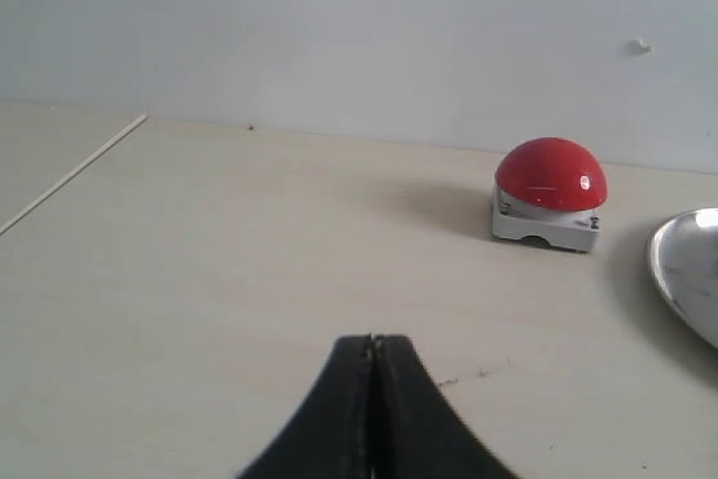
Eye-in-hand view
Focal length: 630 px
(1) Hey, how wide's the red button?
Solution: Somewhere near 8.6 cm.
